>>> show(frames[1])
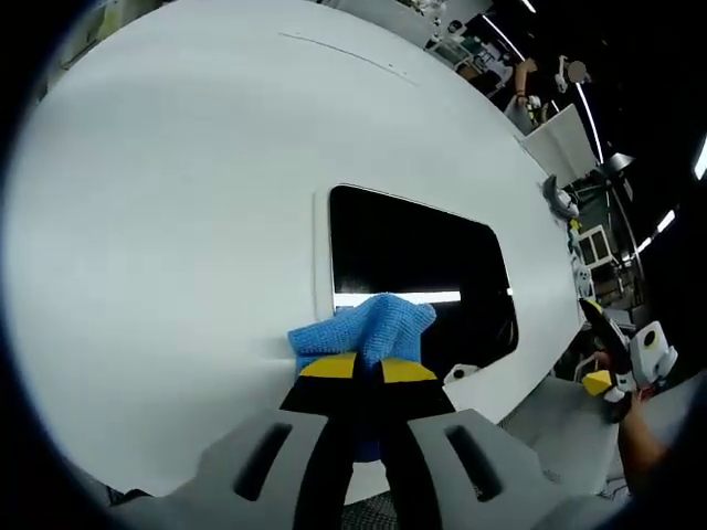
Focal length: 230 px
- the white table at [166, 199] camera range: 109 millimetres
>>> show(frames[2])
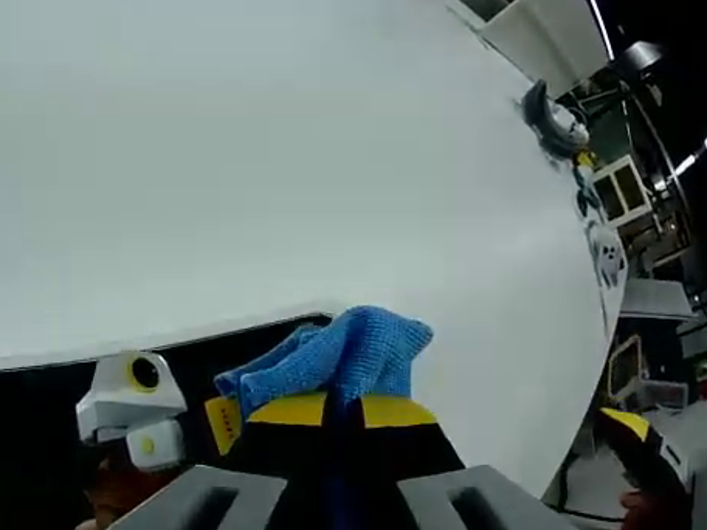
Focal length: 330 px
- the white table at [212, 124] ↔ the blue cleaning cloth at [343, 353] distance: 128 millimetres
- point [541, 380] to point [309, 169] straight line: 272 millimetres
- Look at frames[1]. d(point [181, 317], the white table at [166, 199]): 78 millimetres
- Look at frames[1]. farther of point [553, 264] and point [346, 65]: Point [553, 264]
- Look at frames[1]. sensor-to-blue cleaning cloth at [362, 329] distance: 120 millimetres
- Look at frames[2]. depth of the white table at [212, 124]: 147 millimetres
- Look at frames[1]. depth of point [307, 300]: 136 millimetres
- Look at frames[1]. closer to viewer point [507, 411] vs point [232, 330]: Point [232, 330]
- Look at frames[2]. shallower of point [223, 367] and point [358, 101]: Point [223, 367]
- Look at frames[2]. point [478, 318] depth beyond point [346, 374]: 109 millimetres
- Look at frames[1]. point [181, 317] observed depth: 97 millimetres
